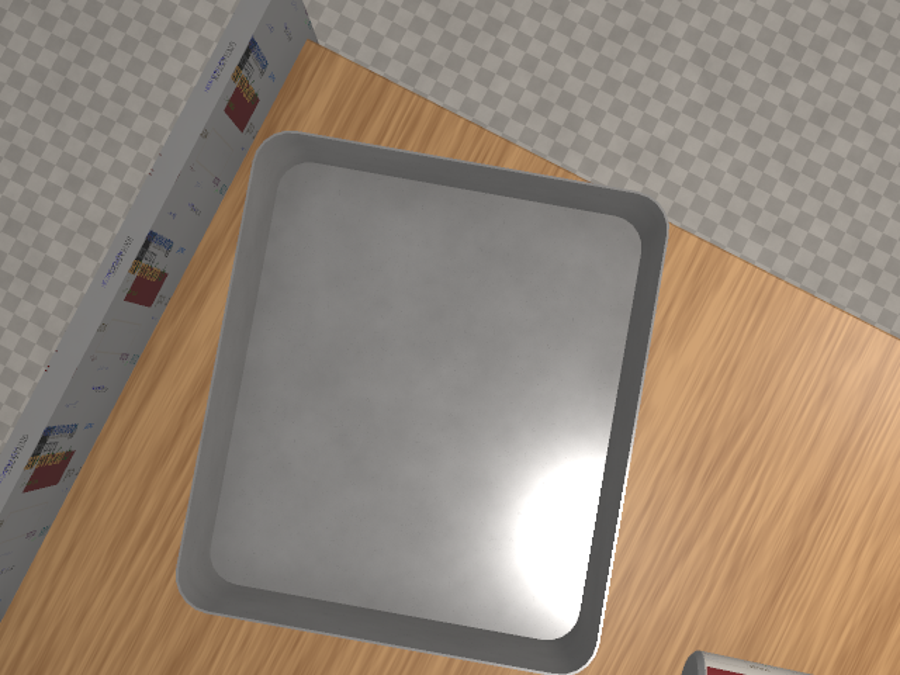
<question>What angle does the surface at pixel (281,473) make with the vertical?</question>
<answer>90°</answer>
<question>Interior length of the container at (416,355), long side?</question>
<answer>36.6 cm</answer>
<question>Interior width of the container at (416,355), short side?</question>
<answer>31.8 cm</answer>
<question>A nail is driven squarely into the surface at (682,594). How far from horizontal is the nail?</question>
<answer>90°</answer>
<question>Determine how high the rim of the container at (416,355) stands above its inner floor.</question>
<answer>11.0 cm</answer>
